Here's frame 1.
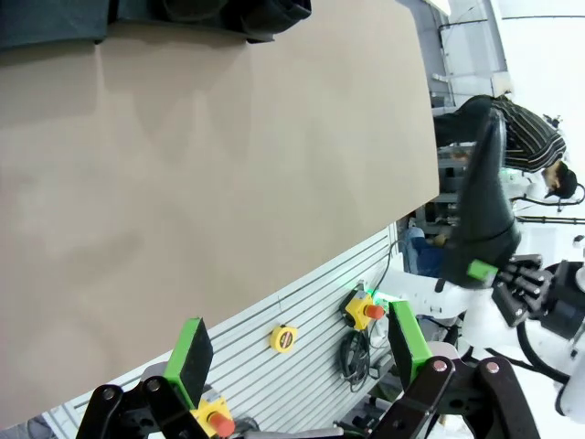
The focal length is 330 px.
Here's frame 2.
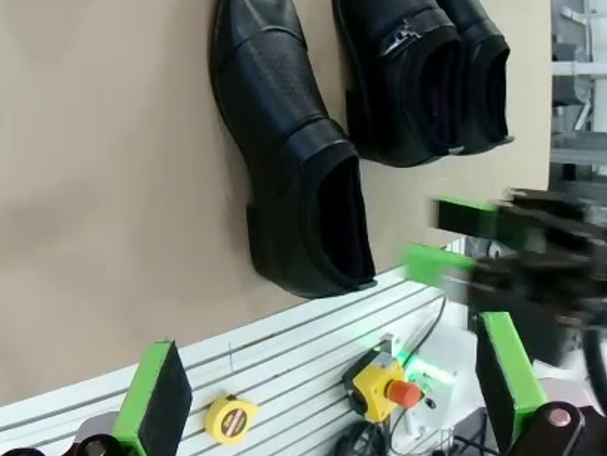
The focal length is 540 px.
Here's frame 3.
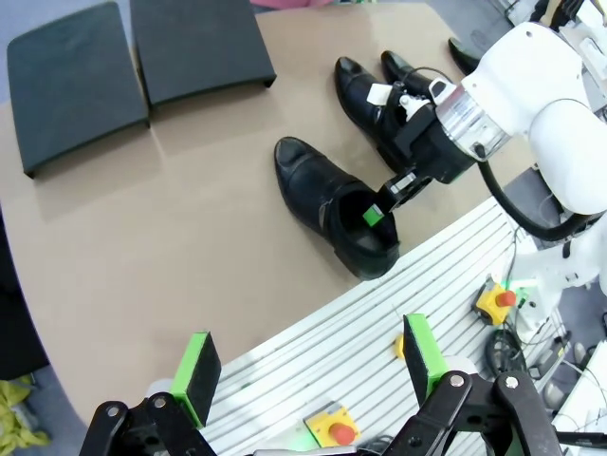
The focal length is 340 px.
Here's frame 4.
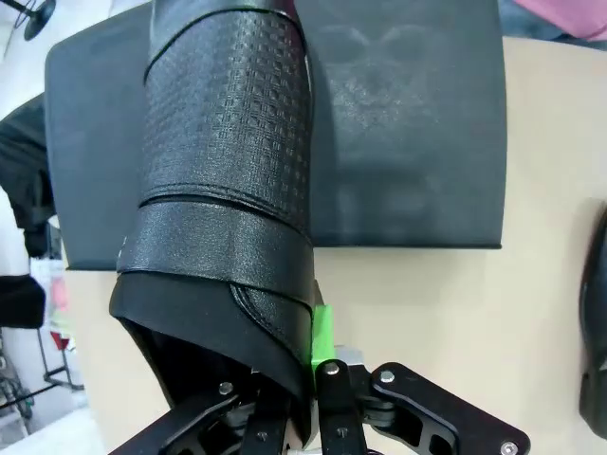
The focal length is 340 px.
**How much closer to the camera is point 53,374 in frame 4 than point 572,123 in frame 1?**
1051 millimetres

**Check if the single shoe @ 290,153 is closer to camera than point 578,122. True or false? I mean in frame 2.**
true

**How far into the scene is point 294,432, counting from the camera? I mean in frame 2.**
about 743 millimetres

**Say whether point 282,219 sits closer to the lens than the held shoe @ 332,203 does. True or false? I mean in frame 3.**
false

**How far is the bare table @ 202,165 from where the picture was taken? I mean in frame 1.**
about 410 millimetres

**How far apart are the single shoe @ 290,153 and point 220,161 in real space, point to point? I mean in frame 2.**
about 74 millimetres

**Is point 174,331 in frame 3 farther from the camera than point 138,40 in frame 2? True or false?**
true

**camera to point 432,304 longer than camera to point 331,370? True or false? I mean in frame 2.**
true

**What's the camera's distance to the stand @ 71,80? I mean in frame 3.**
about 404 millimetres

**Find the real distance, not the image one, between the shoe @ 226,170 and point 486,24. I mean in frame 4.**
about 250 millimetres

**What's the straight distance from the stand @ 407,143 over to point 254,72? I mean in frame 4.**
about 169 millimetres

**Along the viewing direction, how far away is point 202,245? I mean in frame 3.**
about 495 millimetres

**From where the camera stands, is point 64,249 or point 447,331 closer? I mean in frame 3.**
point 64,249

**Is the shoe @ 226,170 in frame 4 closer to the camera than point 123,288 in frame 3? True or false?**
true

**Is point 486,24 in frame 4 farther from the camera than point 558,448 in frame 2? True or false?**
true

